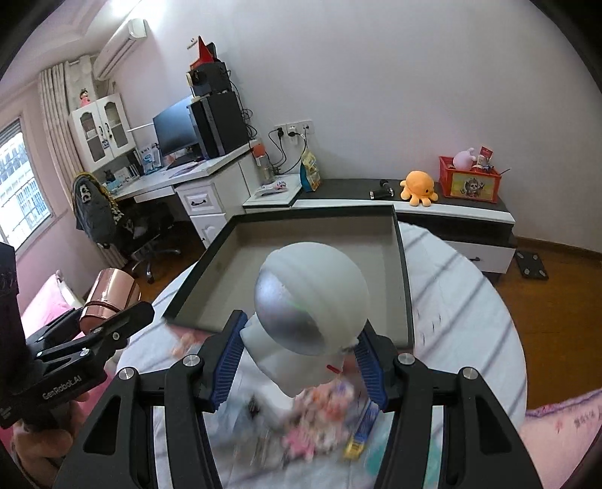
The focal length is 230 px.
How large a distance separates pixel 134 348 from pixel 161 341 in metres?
0.06

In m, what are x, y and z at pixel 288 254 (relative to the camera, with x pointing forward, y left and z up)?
(0.085, 0.003, 0.001)

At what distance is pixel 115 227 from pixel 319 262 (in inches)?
71.19

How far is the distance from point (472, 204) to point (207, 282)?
1187mm

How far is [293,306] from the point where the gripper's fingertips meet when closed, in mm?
58

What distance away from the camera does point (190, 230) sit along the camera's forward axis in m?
2.19

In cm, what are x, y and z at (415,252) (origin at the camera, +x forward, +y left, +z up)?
(31.5, -17.6, 0.7)

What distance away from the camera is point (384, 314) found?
251mm

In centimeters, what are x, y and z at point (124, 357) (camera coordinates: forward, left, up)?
(26.7, 27.3, -15.7)

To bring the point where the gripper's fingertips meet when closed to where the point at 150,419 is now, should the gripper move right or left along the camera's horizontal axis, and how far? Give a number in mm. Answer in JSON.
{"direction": "left", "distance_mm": 52}

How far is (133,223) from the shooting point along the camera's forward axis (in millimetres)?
1484

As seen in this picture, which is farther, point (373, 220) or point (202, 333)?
point (373, 220)

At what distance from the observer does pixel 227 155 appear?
3.704 feet

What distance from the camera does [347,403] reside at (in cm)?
15.9

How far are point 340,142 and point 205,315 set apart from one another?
124.7 cm

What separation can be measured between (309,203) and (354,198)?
0.23 m

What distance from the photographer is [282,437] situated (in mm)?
160

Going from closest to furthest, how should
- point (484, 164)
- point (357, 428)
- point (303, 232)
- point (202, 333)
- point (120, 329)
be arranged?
point (120, 329)
point (357, 428)
point (202, 333)
point (303, 232)
point (484, 164)

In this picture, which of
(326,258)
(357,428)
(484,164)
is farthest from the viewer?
(484,164)

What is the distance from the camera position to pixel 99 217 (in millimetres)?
1171

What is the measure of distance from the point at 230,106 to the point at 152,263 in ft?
5.08

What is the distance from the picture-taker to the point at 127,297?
0.466 ft

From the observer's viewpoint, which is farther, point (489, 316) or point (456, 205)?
point (456, 205)

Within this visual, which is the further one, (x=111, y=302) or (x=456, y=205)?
(x=456, y=205)

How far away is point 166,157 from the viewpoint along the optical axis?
168.5 cm

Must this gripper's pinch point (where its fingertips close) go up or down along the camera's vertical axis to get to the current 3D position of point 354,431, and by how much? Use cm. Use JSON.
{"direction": "down", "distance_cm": 11.1}

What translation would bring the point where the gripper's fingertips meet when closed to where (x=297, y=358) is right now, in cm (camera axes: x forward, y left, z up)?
(-4.3, 0.1, -0.3)
